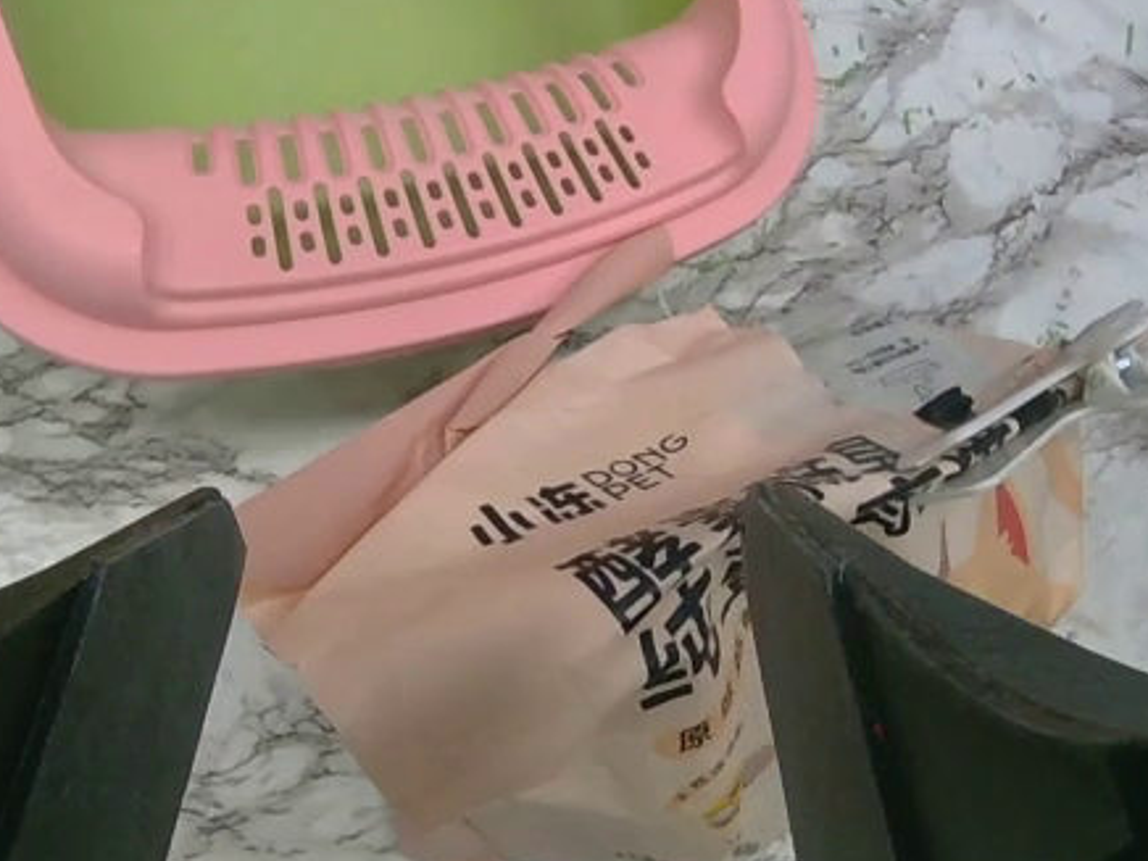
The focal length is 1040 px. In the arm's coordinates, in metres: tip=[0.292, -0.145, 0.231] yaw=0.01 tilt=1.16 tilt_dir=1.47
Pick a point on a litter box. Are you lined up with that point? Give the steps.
Litter box: pixel (285, 48)
Spot straight below the gripper: (425, 551)
Offset right in the picture: about -0.036 m
Offset up in the picture: about 0.200 m
Picture right, in the arm's axes = (cos(yaw), sin(yaw)) = (cos(0.01), sin(0.01)) = (1.000, 0.010)
Picture up, in the arm's axes = (-sin(yaw), cos(yaw)) = (-0.010, 1.000)
Move = offset right * picture right + offset up * picture up = -0.036 * (1.000, 0.010) + 0.200 * (-0.010, 1.000) = (-0.038, 0.200) m
Goal = tip + move = (0.292, -0.145) + (-0.038, 0.200) = (0.254, 0.055) m
Distance to move = sqrt((-0.038)^2 + 0.200^2) = 0.204 m
Lined up (within 0.02 m)? 0.204 >= 0.02, so no
